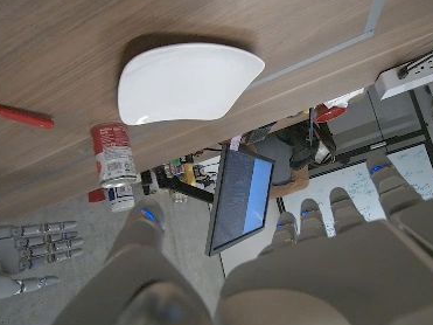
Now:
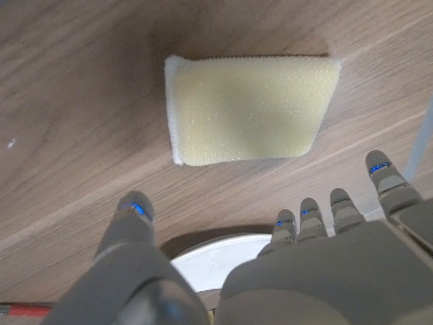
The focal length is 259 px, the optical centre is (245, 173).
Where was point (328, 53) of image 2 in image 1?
out of view
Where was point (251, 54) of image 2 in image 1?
out of view
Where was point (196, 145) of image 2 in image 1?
out of view
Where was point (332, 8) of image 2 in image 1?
out of view
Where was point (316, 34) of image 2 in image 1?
out of view
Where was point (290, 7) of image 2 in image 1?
out of view
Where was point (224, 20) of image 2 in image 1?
out of view
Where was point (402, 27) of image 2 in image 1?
out of view
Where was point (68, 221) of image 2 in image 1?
out of view
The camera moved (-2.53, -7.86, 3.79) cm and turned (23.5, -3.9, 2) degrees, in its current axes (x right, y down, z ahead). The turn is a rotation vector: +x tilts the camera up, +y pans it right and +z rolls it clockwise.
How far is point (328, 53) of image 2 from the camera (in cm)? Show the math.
Same point in image 1: out of view, so can't triangulate
Estimated depth ≈ 16.5 cm
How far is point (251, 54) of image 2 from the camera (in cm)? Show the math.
Same point in image 1: out of view, so can't triangulate
Estimated depth ≈ 15.1 cm
